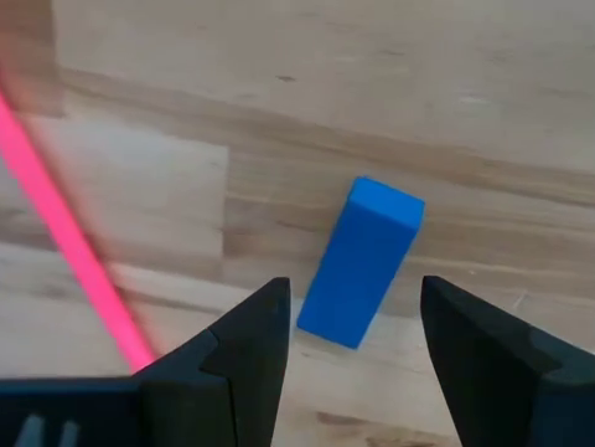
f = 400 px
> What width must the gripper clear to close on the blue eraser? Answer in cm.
2.0 cm
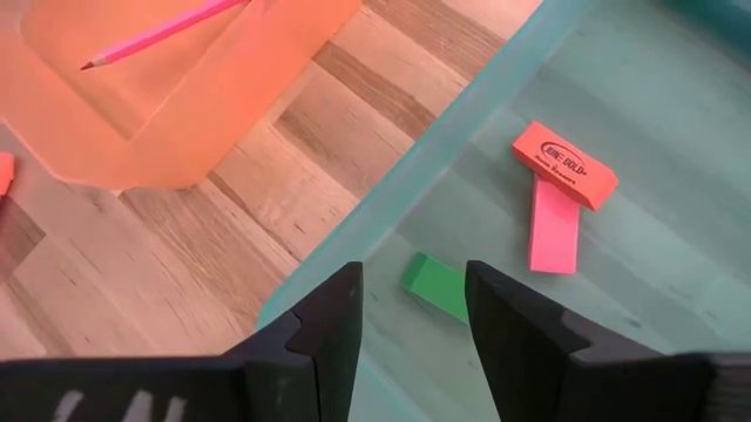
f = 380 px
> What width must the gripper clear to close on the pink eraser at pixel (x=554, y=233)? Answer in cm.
2.2 cm
